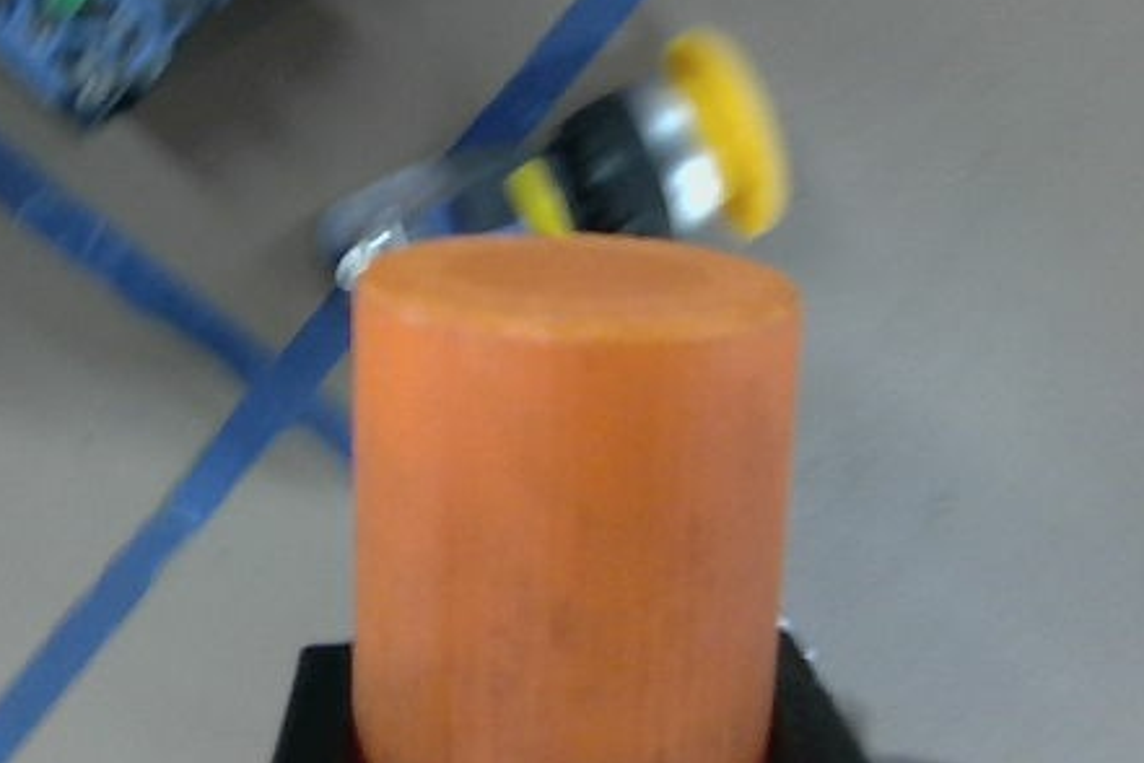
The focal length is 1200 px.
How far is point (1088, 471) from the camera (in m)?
0.262
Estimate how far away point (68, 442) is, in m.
0.230
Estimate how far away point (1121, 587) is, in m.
0.270
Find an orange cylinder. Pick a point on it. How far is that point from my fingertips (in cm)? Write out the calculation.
Where the fingertips would meet: pixel (541, 706), depth ≈ 16.0 cm
Orange cylinder: pixel (577, 400), depth ≈ 11.0 cm
Ahead = object depth − fingertip depth = 11.0 − 16.0 = -5.0 cm
Right of the fingertips ≈ -0.1 cm
Down from the fingertips ≈ -4.6 cm
Total distance = √(ahead² + right² + down²) = √((-5.0)² + (-0.1)² + (-4.6)²) = 6.8 cm
